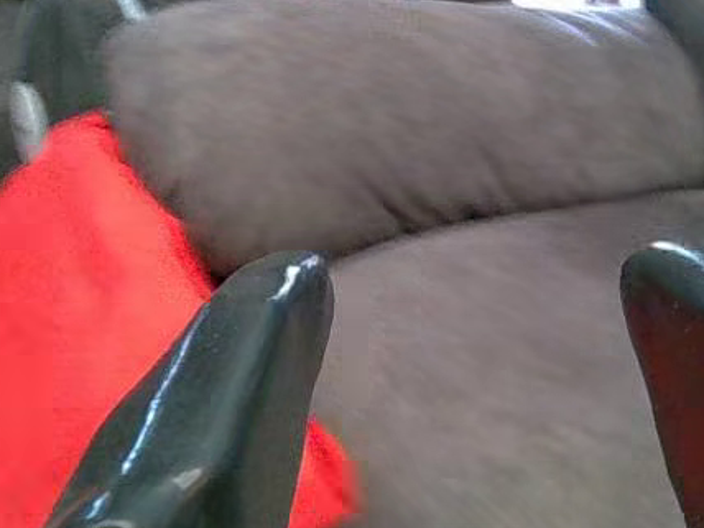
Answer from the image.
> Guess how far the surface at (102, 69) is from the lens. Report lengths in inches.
About 20.9 in from the camera.
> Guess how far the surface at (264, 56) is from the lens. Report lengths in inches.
About 18.5 in from the camera.
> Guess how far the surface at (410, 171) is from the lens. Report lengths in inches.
About 19.0 in from the camera.
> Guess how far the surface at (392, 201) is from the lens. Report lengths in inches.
About 18.8 in from the camera.
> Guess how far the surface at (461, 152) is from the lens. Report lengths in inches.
About 19.7 in from the camera.
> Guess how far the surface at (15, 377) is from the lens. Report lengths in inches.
About 14.0 in from the camera.
